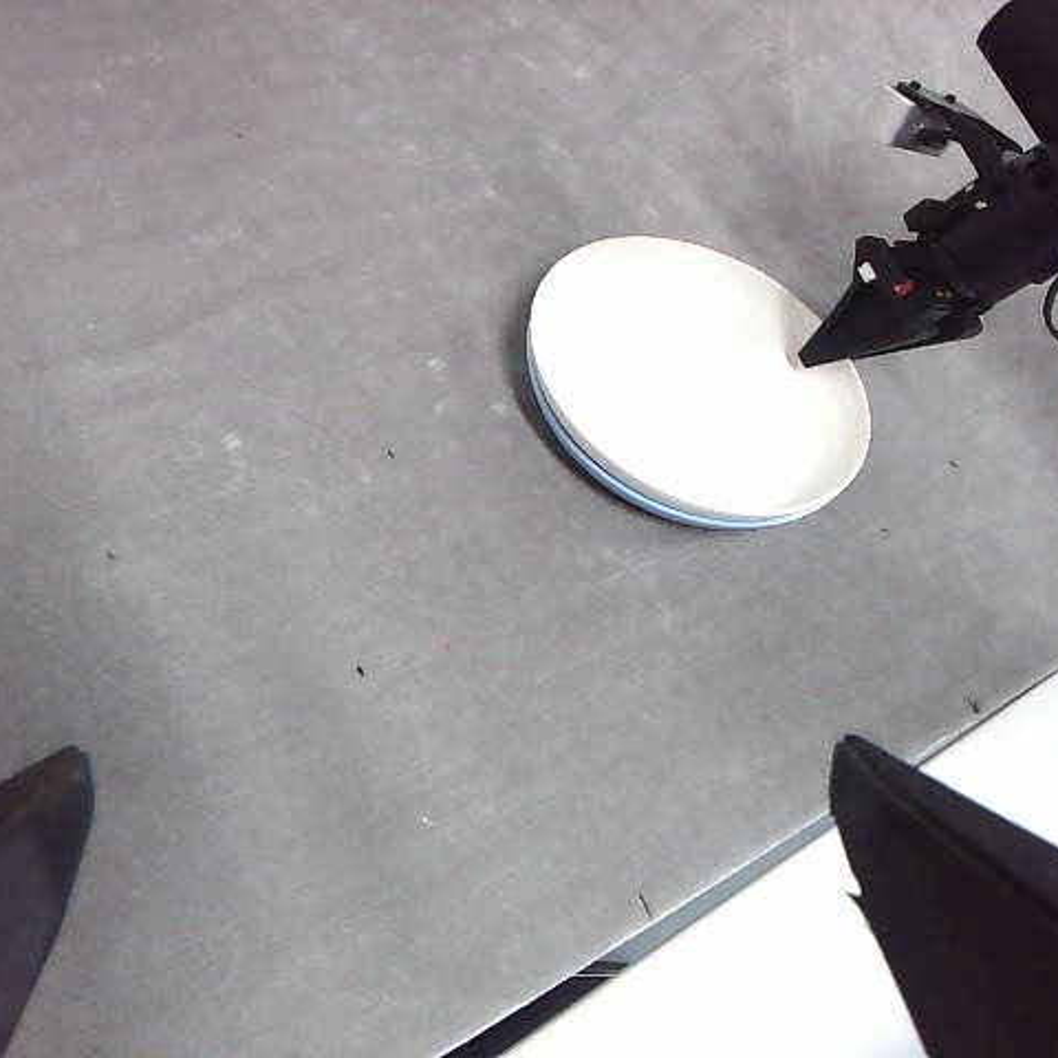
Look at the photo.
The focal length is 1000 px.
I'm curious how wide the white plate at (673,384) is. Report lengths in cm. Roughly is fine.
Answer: 20
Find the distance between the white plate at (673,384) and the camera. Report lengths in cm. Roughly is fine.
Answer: 58
